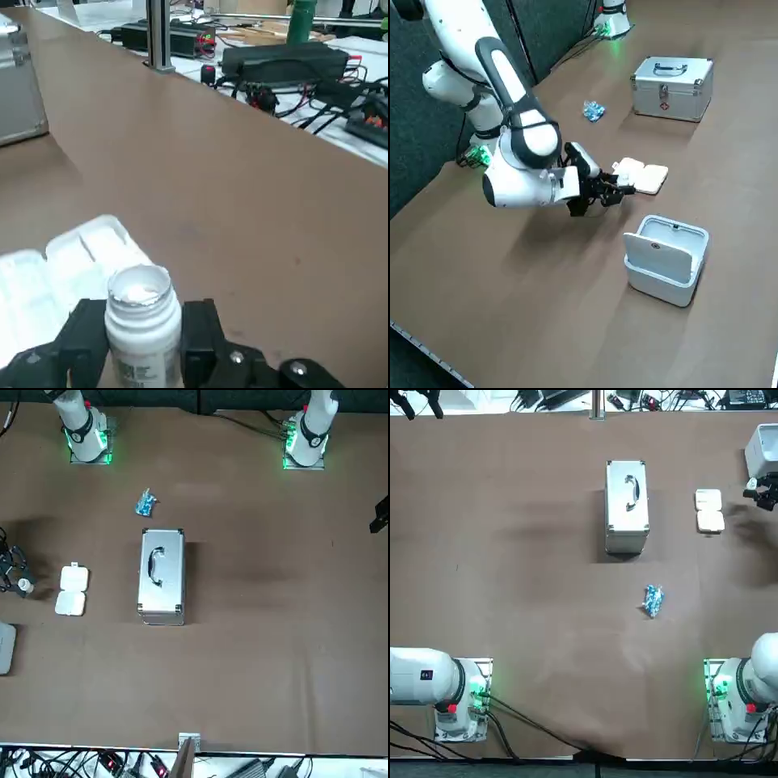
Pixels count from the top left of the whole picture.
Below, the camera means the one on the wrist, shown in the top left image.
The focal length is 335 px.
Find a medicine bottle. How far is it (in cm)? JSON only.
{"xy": [140, 314], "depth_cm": 11.6}
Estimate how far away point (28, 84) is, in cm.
47.0
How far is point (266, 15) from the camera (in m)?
1.070
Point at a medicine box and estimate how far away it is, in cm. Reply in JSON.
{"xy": [36, 279], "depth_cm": 28.8}
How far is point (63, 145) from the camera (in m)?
0.505
